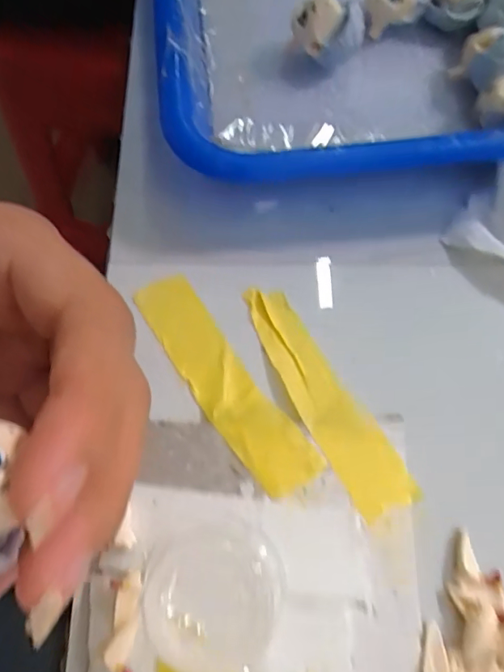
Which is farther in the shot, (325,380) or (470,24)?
(470,24)

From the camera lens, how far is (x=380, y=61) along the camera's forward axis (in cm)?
20.9

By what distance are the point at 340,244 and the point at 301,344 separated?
0.147 feet

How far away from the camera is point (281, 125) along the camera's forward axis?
194mm

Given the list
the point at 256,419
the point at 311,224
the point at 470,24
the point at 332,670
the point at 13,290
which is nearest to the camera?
the point at 13,290

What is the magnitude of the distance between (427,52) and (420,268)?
102 millimetres

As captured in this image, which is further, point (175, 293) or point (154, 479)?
point (175, 293)

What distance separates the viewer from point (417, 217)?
0.624 feet

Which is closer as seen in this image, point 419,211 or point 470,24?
point 419,211

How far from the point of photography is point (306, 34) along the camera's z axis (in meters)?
0.20

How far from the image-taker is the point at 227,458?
15.1cm

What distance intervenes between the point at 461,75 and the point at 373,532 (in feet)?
0.60

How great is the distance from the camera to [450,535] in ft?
0.49

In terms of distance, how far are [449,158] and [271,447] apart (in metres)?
0.12

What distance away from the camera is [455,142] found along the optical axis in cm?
16.9

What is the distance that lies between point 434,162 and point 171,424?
12.9 cm

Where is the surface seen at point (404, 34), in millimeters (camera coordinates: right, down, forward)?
(66, -130, 216)

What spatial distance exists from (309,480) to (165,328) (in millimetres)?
69

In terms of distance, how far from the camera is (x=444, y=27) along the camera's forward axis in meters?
0.22

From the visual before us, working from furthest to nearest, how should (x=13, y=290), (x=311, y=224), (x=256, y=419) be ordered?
(x=311, y=224)
(x=256, y=419)
(x=13, y=290)

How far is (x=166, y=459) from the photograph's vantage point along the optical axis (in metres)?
0.15

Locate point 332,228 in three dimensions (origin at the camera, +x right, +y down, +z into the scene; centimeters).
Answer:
(3.0, -4.0, 18.6)

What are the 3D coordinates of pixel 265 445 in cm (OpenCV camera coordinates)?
(0.4, 3.4, 15.3)
